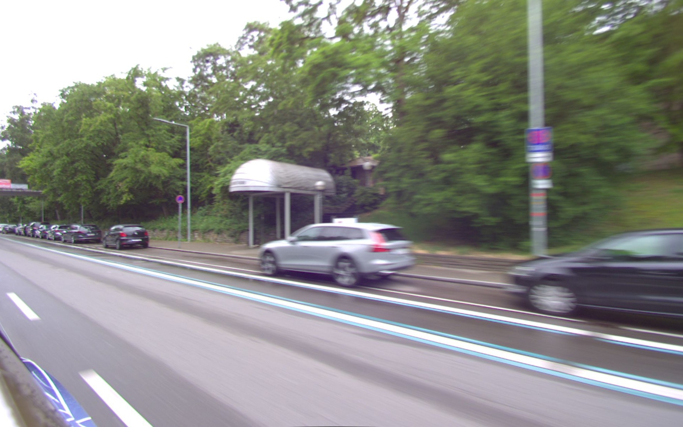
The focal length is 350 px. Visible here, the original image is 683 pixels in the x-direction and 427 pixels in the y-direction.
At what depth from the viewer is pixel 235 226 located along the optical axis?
22.6 metres

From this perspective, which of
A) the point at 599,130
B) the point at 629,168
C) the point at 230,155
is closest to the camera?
the point at 599,130

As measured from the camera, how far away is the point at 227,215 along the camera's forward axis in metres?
24.2

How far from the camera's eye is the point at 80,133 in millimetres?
31699

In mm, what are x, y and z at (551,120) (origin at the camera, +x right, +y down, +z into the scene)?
(5859, -2435, 9653)

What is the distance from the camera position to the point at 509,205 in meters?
11.8

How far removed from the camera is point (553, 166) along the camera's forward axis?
941cm

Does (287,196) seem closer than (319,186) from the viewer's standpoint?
No

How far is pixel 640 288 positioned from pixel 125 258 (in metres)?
18.5

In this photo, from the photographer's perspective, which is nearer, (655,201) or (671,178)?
(655,201)

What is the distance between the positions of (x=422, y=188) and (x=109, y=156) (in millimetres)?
39762

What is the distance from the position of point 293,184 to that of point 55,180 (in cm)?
2681

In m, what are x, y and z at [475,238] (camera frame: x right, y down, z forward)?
(4.77, 0.87, 12.17)

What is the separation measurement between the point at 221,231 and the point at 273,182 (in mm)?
9085

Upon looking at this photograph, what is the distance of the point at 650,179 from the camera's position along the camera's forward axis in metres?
14.3

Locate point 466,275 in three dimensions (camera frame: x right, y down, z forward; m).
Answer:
(3.51, 1.67, 9.56)

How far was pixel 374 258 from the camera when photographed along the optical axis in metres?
7.94

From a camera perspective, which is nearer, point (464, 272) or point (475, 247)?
point (464, 272)

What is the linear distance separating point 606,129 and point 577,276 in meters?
6.28

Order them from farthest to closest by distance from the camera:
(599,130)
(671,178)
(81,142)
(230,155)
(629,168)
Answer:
(81,142), (230,155), (671,178), (629,168), (599,130)

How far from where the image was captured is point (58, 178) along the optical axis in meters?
29.7

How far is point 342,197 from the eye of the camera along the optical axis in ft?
83.9

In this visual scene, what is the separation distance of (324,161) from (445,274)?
53.4 feet
